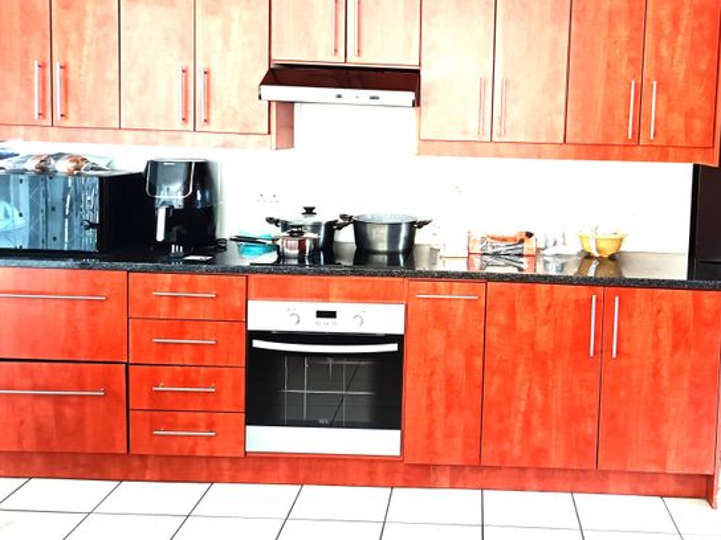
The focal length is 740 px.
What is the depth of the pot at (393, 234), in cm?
316.1
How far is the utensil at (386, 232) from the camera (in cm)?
316.1
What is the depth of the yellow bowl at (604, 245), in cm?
314.1
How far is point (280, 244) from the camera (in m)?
2.914
